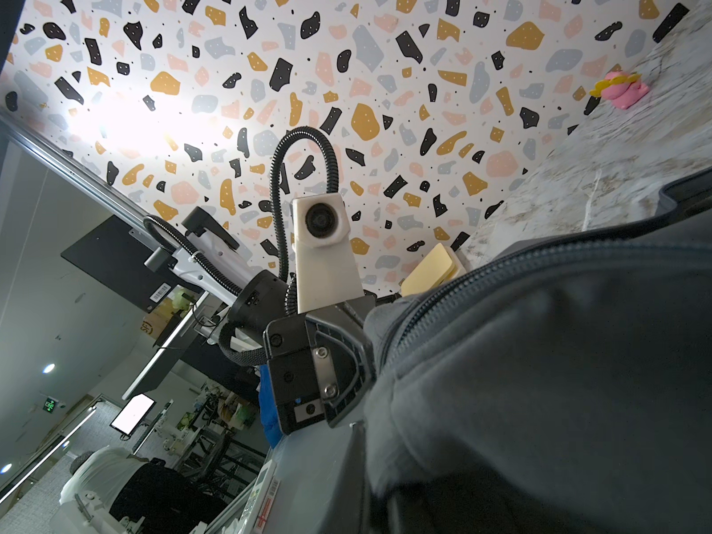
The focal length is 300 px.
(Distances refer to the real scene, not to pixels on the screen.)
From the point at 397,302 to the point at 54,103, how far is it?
2.996ft

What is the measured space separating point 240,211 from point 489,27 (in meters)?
0.615

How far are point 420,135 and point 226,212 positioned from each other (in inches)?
18.51

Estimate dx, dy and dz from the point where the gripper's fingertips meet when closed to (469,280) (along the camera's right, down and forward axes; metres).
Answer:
(0.027, -0.046, -0.011)

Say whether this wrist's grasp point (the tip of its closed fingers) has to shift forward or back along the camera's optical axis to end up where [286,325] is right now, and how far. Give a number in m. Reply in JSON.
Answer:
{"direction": "forward", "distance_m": 0.100}

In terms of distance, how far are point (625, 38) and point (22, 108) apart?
47.43 inches

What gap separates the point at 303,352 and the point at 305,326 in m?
0.016

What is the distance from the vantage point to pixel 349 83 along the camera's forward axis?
0.593m

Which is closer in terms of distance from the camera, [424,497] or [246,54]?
[424,497]

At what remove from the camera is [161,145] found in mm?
684

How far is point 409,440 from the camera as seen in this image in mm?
67

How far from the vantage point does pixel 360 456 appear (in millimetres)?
76

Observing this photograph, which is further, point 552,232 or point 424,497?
point 552,232

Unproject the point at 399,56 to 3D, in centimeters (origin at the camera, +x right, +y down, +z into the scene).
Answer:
(8.5, -37.6, 56.3)

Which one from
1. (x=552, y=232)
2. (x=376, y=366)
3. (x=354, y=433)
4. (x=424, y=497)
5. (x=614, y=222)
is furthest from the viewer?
(x=552, y=232)

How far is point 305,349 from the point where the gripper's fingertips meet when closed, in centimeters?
11.0

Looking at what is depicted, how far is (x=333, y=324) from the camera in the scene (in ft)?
0.543

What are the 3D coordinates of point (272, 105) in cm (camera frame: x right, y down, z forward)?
(-17.0, -31.2, 62.9)

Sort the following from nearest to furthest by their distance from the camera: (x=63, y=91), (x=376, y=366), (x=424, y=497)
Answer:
1. (x=424, y=497)
2. (x=376, y=366)
3. (x=63, y=91)

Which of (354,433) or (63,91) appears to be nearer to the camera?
(354,433)

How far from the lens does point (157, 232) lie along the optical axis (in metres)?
0.357

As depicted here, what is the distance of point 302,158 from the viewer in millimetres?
657

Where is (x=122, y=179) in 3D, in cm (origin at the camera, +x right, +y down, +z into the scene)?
(-52.6, -18.7, 71.8)

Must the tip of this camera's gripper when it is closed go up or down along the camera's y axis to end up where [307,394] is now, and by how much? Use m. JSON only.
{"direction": "down", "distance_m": 0.027}

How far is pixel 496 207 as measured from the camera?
631 millimetres

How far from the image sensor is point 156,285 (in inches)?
32.89

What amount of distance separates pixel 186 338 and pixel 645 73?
1147 millimetres
